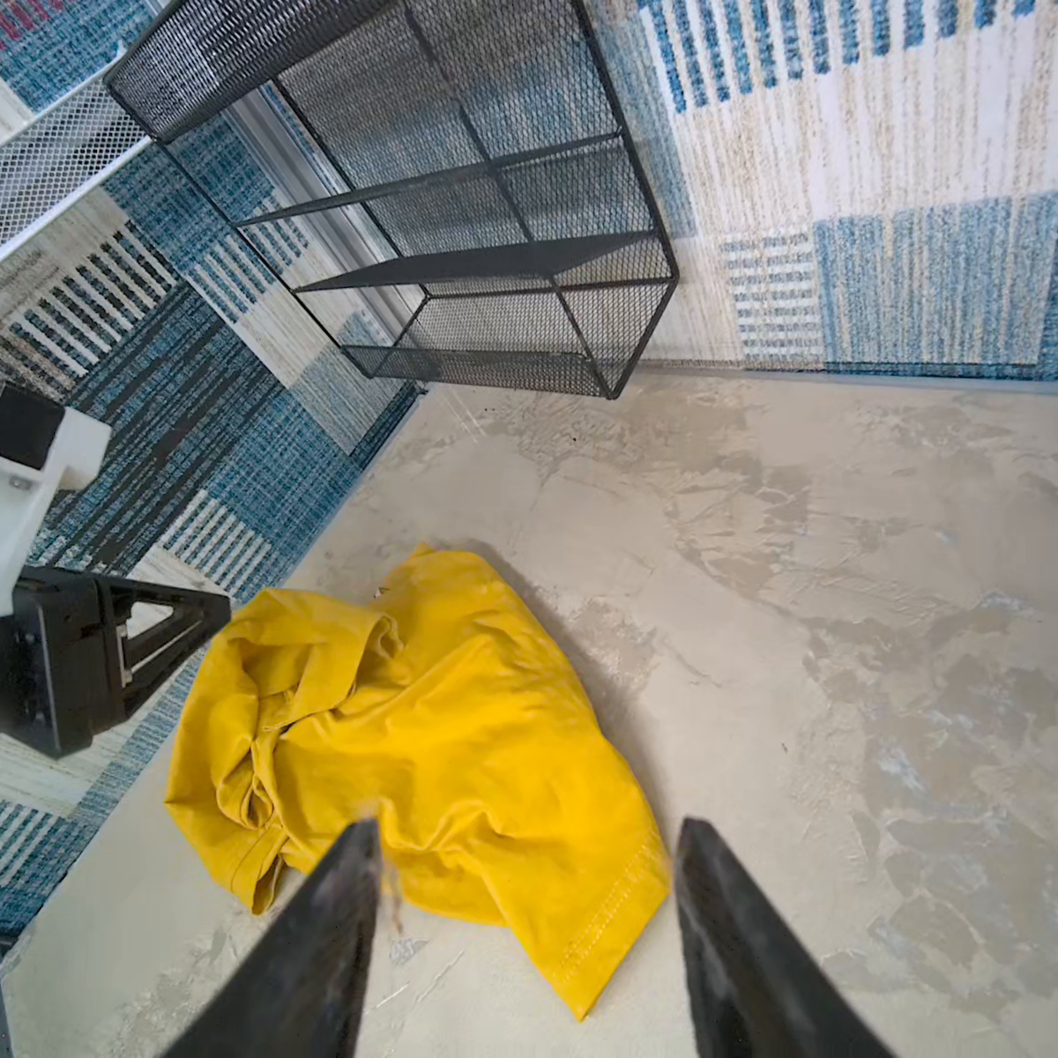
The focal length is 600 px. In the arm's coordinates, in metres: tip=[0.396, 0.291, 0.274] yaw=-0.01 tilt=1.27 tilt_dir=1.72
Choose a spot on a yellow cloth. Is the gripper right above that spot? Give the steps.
Yellow cloth: pixel (451, 733)
Going straight down, the gripper lands at: (790, 1029)
Gap right in the image ≈ -0.165 m
Gap up in the image ≈ 0.150 m
Image right, in the arm's axes = (cos(yaw), sin(yaw)) = (cos(-0.01), sin(-0.01)) = (1.000, -0.010)
Image up, in the arm's axes = (-sin(yaw), cos(yaw)) = (0.010, 1.000)
Move = gap right × image right + gap up × image up = -0.165 × (1.000, -0.010) + 0.150 × (0.010, 1.000) = (-0.164, 0.152) m
New position = tip + move = (0.396, 0.291) + (-0.164, 0.152) = (0.232, 0.443) m
Length of the move = √((-0.164)² + 0.152²) = 0.224 m
Lined up (within 0.02 m)? 0.224 ≥ 0.02, so no
